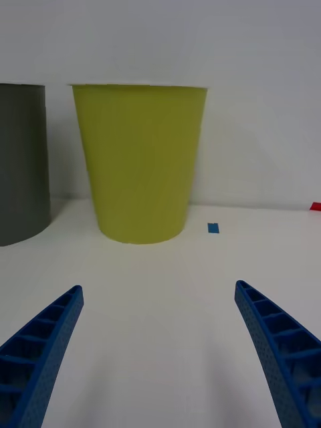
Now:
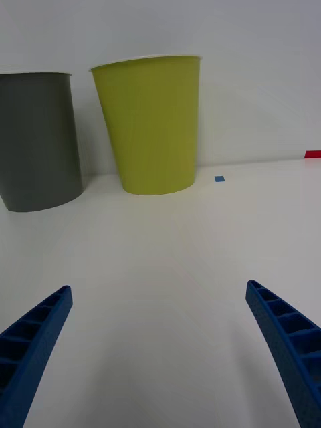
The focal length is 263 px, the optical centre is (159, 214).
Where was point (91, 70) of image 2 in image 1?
[71, 85]
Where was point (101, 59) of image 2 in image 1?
[91, 69]
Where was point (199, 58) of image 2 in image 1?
[205, 90]
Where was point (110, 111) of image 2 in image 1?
[90, 139]
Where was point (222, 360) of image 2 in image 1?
out of view
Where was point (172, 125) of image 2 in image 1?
[164, 167]
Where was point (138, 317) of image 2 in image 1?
out of view
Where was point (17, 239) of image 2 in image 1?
out of view
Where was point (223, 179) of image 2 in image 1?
[217, 229]
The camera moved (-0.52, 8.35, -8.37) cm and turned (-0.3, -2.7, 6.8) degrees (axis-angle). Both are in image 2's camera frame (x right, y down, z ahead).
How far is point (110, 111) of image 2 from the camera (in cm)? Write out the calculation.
Same point in image 1: (90, 139)
Lens distortion: small
Without the rotation = (90, 139) rotated by (0.3, 2.7, -6.8) degrees = (95, 146)
Parallax in y = 146 - 111 = 35 px
Pixels from centre = 146 - 214 = -68 px
Depth = (focal length · move down - pixels from centre · move ahead) / parallax = (263 · 8.35 - (-68) · (-8.37)) / 35 = (2196.05 - 569.16) / 35 = 1626.89 / 35 = 46.5 cm
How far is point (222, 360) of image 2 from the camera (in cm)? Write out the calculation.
Same point in image 1: out of view, so can't triangulate
Estimated depth ≈ 18.7 cm
